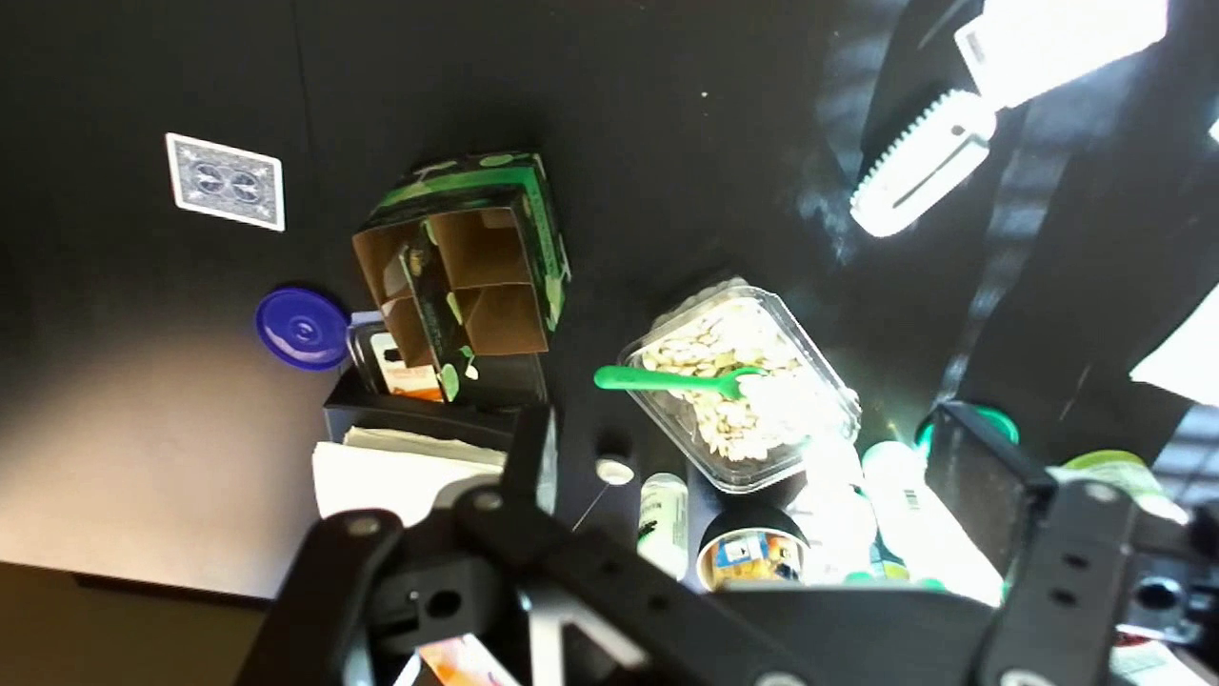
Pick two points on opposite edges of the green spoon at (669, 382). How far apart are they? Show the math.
Actual size: about 12.4 cm
Opposite edges: (594, 381), (740, 383)
Size in pixels = sqrt((740 - 594)^2 + (383 - 381)^2) = 146 px
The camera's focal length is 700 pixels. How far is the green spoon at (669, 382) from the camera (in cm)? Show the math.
Depth = focal length * actual size / size in pixels = 700 * 12.4 / 146 = 59.5 cm
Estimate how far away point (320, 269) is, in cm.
61.1
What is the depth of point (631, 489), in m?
0.735
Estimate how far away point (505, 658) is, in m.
0.109
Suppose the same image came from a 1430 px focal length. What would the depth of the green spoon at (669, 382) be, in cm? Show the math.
Depth = focal length * actual size / size in pixels = 1430 * 12.4 / 146 = 121.5 cm
